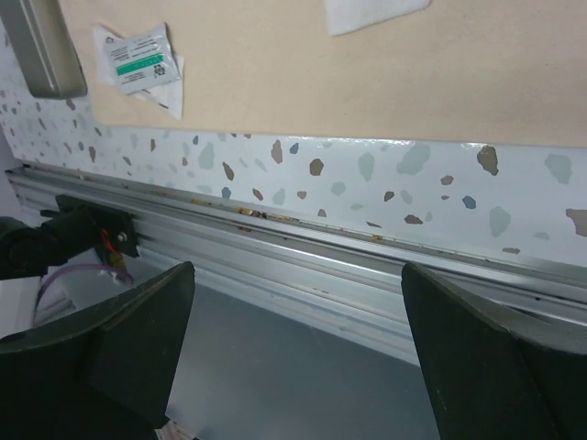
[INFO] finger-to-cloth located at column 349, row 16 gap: 17 centimeters
